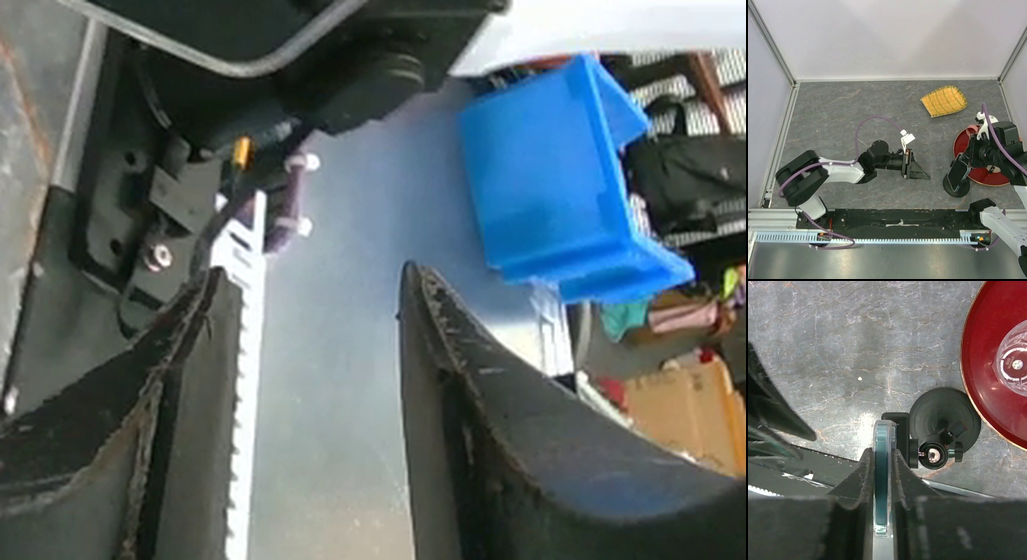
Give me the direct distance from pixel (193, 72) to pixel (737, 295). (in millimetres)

5258 mm.

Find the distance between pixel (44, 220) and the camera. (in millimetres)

328 mm.

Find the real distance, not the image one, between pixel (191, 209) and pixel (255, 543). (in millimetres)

138 mm.

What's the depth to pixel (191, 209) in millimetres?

384 mm.

